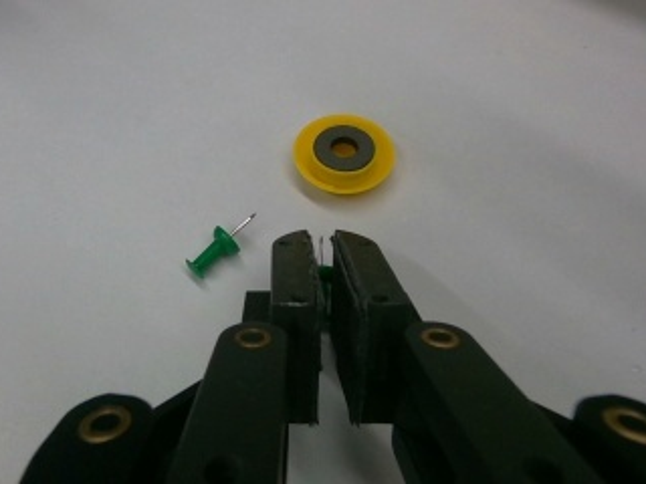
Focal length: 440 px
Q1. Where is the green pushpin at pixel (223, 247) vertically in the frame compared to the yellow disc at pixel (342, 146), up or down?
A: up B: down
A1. B

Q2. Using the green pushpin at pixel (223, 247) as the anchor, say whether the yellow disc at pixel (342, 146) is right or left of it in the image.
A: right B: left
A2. A

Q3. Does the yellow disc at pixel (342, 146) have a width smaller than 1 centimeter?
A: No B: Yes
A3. A

